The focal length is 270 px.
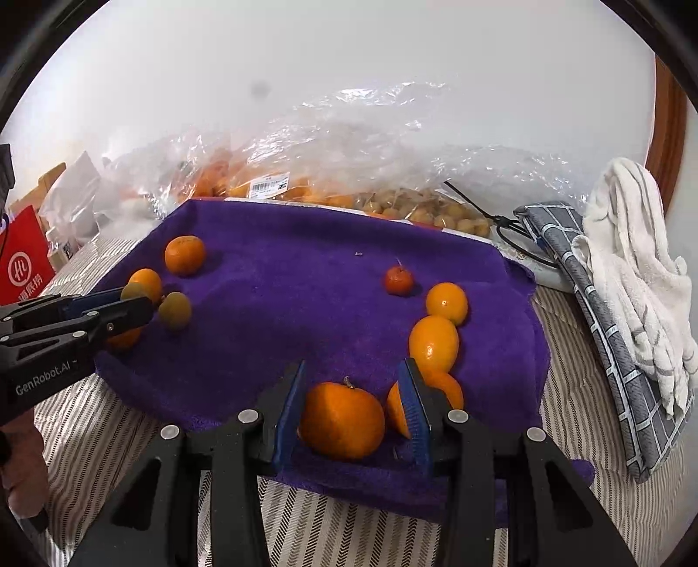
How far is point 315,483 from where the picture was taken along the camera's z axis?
0.298ft

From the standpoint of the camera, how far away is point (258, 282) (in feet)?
0.698

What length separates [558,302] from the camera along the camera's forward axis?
0.230m

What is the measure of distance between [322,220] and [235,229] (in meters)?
0.094

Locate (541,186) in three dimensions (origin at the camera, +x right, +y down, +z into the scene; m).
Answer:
(0.204, -0.119, 0.221)

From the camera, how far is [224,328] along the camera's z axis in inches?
6.98

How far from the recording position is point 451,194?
29.2 centimetres

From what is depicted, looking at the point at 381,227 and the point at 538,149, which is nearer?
the point at 381,227

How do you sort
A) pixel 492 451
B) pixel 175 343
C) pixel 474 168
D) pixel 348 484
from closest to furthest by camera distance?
1. pixel 492 451
2. pixel 348 484
3. pixel 175 343
4. pixel 474 168

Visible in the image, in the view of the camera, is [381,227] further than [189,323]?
Yes

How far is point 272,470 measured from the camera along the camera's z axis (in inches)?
2.41

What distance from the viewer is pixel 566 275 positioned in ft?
0.667

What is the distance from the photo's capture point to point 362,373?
0.160 meters

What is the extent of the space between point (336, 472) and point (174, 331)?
0.157 meters

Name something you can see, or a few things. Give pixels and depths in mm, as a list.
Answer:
- mandarin [342, 419]: 102 mm

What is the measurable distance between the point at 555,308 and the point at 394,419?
22.1 cm

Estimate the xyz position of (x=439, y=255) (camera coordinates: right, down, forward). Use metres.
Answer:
(0.076, -0.036, 0.229)

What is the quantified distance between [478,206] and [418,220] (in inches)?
3.82
